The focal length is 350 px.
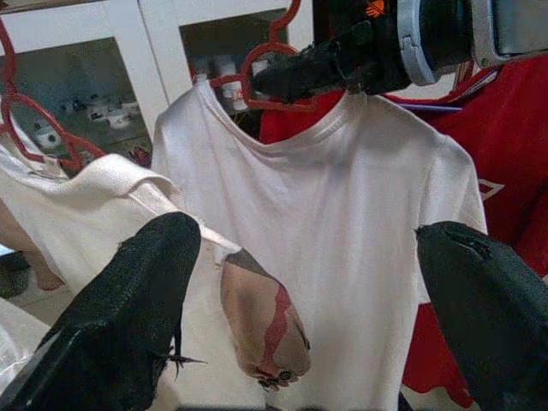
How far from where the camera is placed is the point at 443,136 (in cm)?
29.9

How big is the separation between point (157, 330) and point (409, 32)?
19.1cm

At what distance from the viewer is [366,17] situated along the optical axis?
0.681 ft

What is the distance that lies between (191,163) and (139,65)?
1.363ft

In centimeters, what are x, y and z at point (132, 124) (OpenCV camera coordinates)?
(-35.9, -19.8, 84.0)

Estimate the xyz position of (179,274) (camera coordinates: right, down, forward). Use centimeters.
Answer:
(-2.5, 1.7, 8.6)

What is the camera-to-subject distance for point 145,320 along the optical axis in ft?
0.23

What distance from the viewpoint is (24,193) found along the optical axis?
1.019 ft

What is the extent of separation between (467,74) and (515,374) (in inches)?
15.90

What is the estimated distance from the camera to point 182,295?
8.9 cm

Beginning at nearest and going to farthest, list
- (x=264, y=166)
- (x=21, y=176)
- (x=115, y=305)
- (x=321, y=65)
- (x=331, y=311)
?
1. (x=115, y=305)
2. (x=321, y=65)
3. (x=21, y=176)
4. (x=264, y=166)
5. (x=331, y=311)

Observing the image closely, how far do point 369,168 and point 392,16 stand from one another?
0.529 feet

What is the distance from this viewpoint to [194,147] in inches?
16.11

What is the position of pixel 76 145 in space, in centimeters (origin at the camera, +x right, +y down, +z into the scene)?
(-15.7, -4.6, 26.5)

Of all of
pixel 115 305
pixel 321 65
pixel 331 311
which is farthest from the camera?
pixel 331 311

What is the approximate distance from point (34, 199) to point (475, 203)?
39.9 cm

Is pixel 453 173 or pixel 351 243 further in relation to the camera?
pixel 351 243

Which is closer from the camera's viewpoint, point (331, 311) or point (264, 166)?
point (264, 166)

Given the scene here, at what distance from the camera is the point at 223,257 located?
24.7 centimetres

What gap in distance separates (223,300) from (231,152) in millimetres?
180

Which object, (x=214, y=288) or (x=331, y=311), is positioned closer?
(x=214, y=288)

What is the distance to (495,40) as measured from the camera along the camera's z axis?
170 mm

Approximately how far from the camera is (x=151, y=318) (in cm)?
7.2
